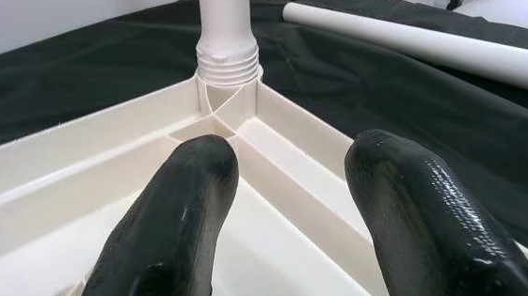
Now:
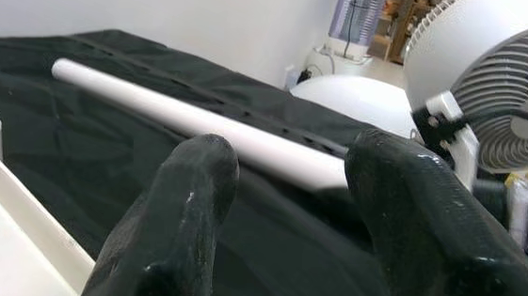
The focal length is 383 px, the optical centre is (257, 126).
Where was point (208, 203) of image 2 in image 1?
on the gripper
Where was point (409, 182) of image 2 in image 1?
on the gripper
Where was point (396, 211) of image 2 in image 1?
on the gripper
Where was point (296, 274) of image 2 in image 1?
out of view
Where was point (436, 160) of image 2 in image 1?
on the gripper
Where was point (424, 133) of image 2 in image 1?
out of view
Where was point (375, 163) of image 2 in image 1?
on the gripper
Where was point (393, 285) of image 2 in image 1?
on the gripper
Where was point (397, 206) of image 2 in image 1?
on the gripper
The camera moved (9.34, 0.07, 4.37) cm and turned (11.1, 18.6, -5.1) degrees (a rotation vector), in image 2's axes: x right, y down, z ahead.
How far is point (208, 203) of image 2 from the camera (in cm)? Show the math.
In image 1: it moves with the camera, so can't triangulate
Depth by eye ≈ 7.0 cm
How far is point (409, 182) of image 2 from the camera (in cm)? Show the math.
In image 1: it moves with the camera, so can't triangulate
Depth by eye ≈ 7.0 cm
